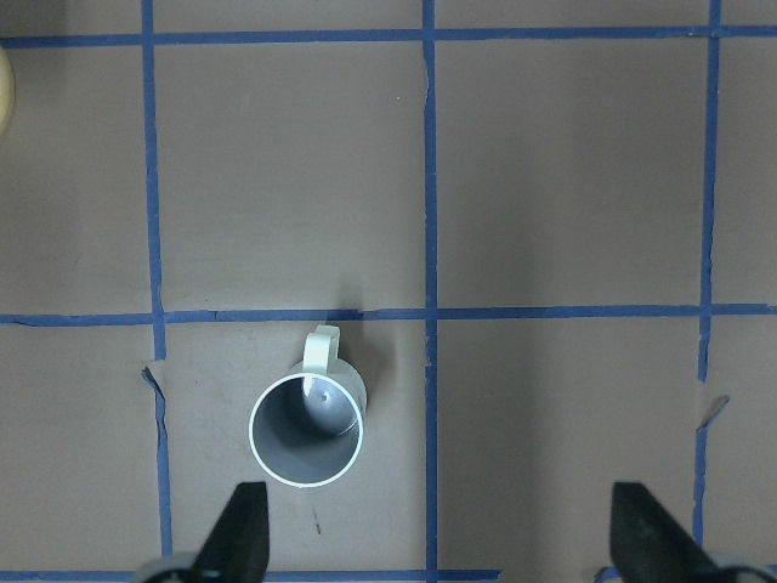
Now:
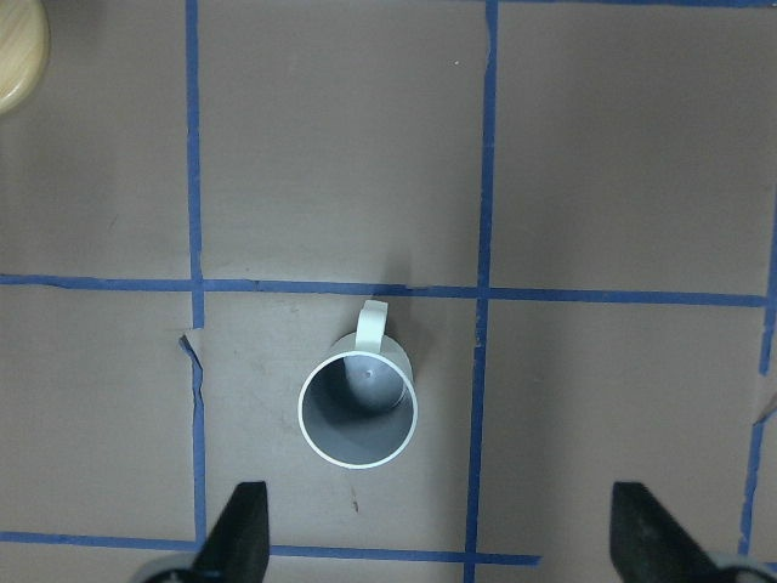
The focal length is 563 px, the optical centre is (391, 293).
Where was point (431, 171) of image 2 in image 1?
[377, 201]
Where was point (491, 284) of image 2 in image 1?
[438, 305]
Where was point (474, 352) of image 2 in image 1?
[425, 371]
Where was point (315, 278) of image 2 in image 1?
[270, 306]
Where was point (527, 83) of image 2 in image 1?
[462, 116]
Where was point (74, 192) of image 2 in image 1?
[38, 233]
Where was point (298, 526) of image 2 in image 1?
hidden
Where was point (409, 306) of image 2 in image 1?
[361, 329]
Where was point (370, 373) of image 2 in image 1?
[327, 396]
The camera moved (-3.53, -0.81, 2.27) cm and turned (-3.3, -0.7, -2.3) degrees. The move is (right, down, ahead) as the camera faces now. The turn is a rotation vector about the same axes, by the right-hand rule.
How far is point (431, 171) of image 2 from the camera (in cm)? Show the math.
Match in image 1: (377, 201)
Lens distortion: small
Corrected for the turn = (377, 201) rotated by (3.3, 0.7, 2.3) degrees = (388, 167)
Disparity in x = 388 − 431 = -43 px
Pixels from centre = 388 − 391 = -3 px
Depth = (focal length × move right − pixels from centre × move ahead) / disparity = (563 × (-3.53) − (-3) × 2.27) / (-43) = (-1987.39 − (-6.81)) / (-43) = -1980.58 / (-43) = 46.1 cm
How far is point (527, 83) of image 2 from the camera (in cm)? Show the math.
Match in image 1: (462, 116)
Lens distortion: small
Corrected for the turn = (462, 116) rotated by (3.3, 0.7, 2.3) degrees = (478, 83)
Disparity in x = 478 − 527 = -49 px
Pixels from centre = 478 − 391 = 87 px
Depth = (focal length × move right − pixels from centre × move ahead) / disparity = (563 × (-3.53) − 87 × 2.27) / (-49) = (-1987.39 − 197.49) / (-49) = -2184.88 / (-49) = 44.6 cm
